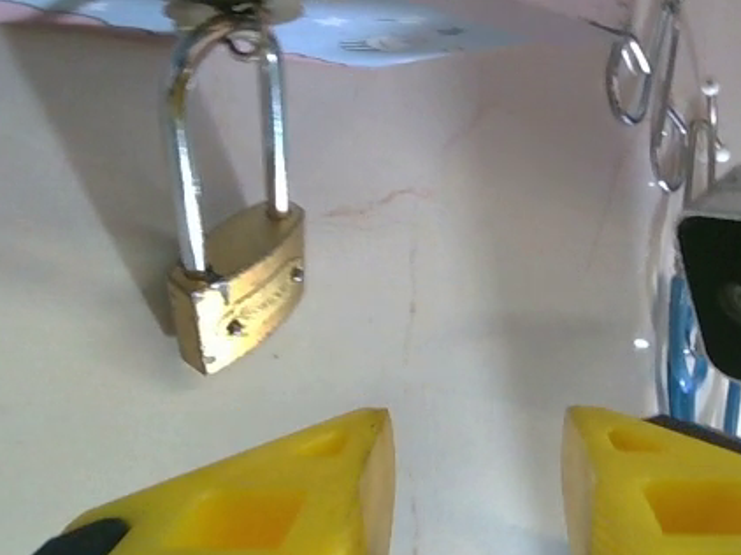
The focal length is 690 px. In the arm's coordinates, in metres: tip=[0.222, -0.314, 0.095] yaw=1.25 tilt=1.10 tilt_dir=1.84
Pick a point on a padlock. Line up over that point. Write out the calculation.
Padlock: pixel (239, 292)
Going straight down, the gripper lands at: (139, 382)
Gap right in the picture ≈ 0.008 m
Gap up in the picture ≈ 0.017 m
Picture right, in the arm's axes = (cos(yaw), sin(yaw)) = (cos(1.25), sin(1.25)) = (0.315, 0.949)
Picture up, in the arm's axes = (-sin(yaw), cos(yaw)) = (-0.949, 0.315)
Move = gap right * picture right + gap up * picture up = 0.008 * (0.315, 0.949) + 0.017 * (-0.949, 0.315) = (-0.014, 0.013) m
Target = tip + move = (0.222, -0.314) + (-0.014, 0.013) = (0.208, -0.301) m
Length of the move = sqrt((-0.014)^2 + 0.013^2) = 0.019 m
Lined up before moving (within 0.02 m)? 0.019 < 0.02, so yes
